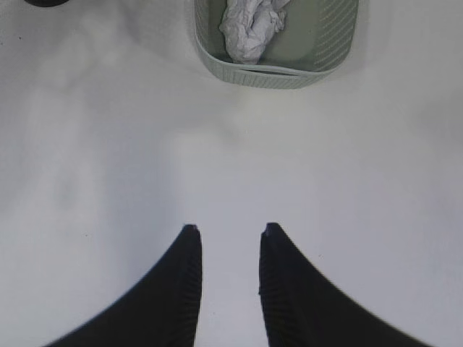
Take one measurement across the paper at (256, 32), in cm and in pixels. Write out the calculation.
True span ≈ 6.4 cm
Opposite edges: (221, 32), (278, 32)
Span in pixels = 278 - 221 = 57 px
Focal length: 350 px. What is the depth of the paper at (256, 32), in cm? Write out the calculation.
Distance from the camera = focal length × true span / span in pixels = 350 × 6.4 / 57 = 39.3 cm
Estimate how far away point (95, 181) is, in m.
0.391
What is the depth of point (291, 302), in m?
0.073
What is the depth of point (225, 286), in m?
0.389
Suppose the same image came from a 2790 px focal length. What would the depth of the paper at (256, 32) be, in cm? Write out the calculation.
Distance from the camera = focal length × true span / span in pixels = 2790 × 6.4 / 57 = 313.3 cm
